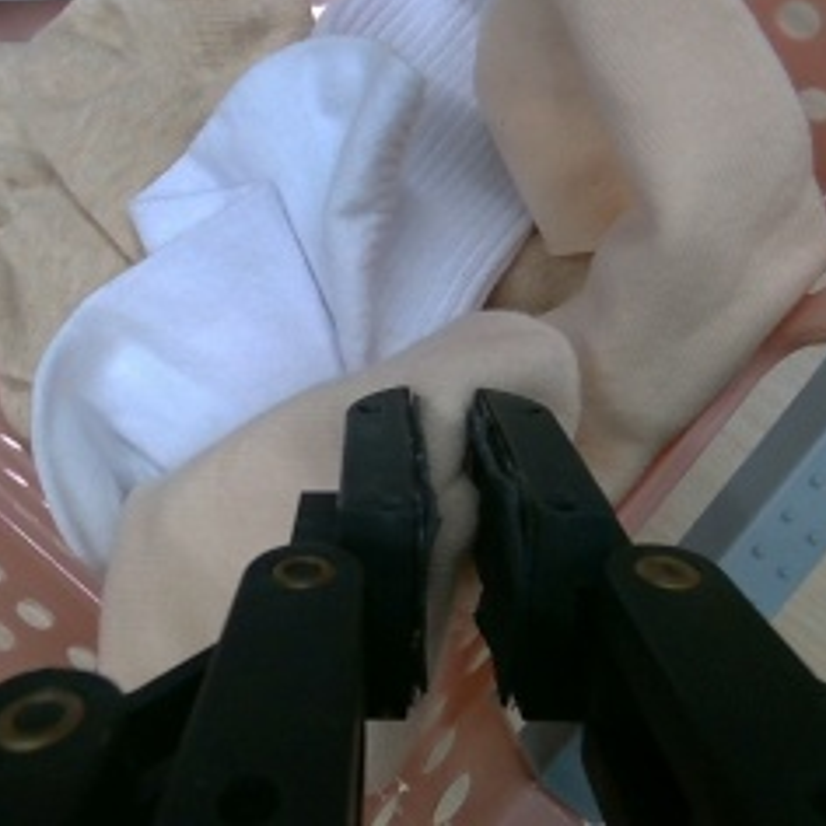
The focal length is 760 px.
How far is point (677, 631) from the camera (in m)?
0.061
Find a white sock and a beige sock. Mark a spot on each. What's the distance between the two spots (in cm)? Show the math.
White sock: pixel (201, 337), depth ~ 16.4 cm
Beige sock: pixel (715, 246), depth ~ 12.5 cm
Gap in the image plane ~ 9.5 cm
Depth gap = 16.4 - 12.5 = 3.9 cm
Total distance = sqrt(gap in the image plane**2 + depth gap**2) = sqrt(9.5**2 + 3.9**2) = 10.3 cm
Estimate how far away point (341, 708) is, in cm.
5.4
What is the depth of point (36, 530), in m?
0.185
